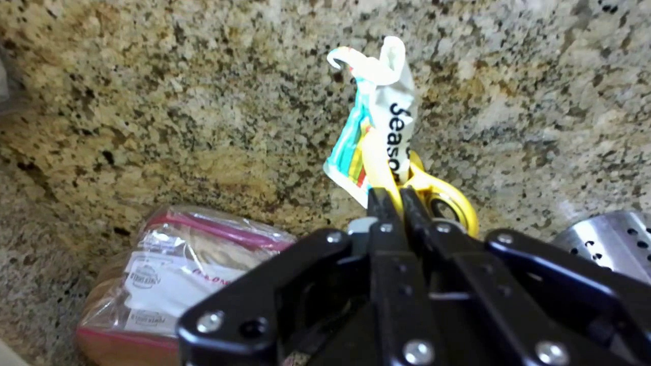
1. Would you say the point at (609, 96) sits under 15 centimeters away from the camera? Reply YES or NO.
NO.
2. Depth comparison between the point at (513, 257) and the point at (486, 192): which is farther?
I'd go with the point at (486, 192).
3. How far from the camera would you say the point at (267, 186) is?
It's roughly 36.2 centimeters from the lens.
